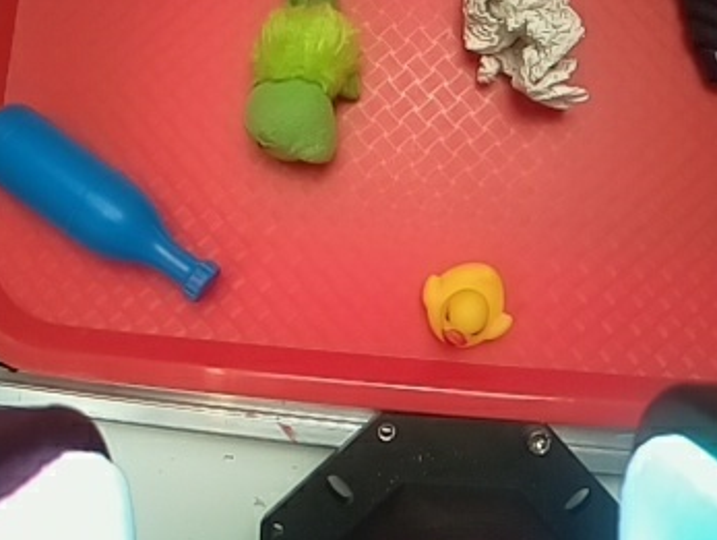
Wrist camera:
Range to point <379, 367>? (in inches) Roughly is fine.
Depth: 11 inches.

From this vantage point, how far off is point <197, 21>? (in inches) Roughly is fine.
11 inches or so.

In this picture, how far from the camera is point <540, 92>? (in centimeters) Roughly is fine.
That's 26 centimeters.

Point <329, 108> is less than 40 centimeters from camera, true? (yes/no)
yes

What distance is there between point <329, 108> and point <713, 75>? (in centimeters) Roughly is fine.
About 16 centimeters.

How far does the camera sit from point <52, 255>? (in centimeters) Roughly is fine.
Point <52, 255> sits about 29 centimeters away.

